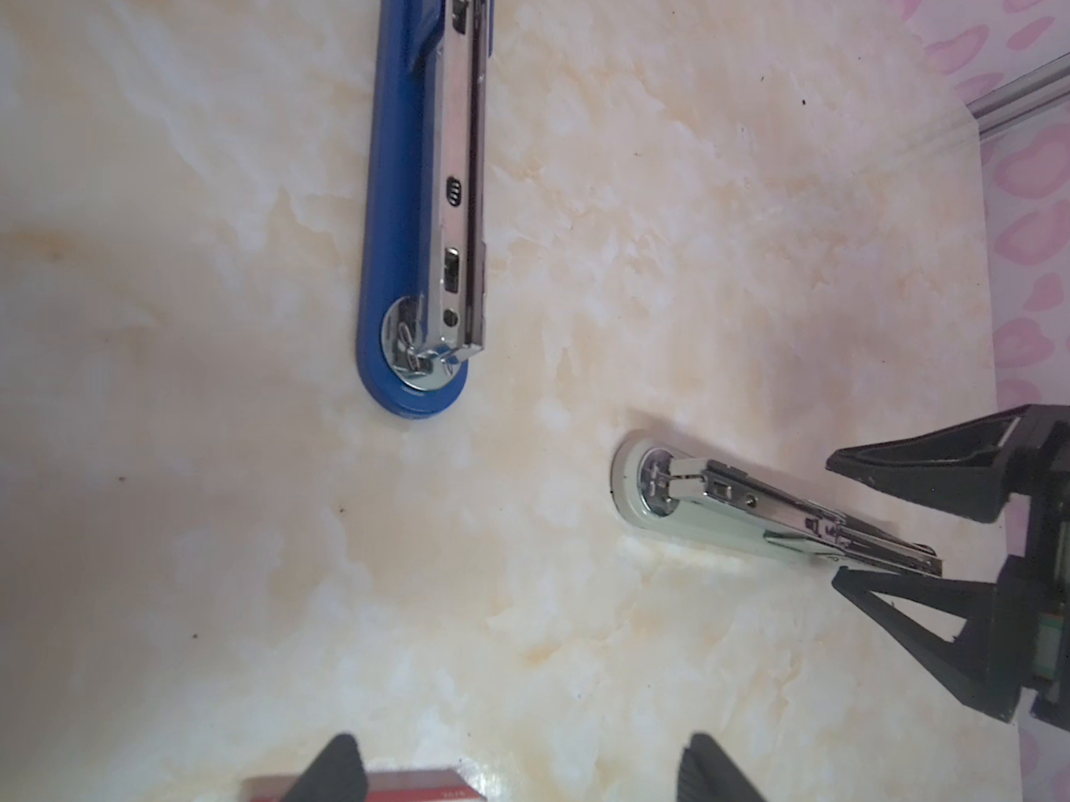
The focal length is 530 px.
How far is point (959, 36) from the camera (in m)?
0.53
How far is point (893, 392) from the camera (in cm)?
40.1
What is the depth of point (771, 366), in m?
0.30
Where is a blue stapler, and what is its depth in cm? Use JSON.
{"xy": [420, 334], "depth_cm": 15.4}
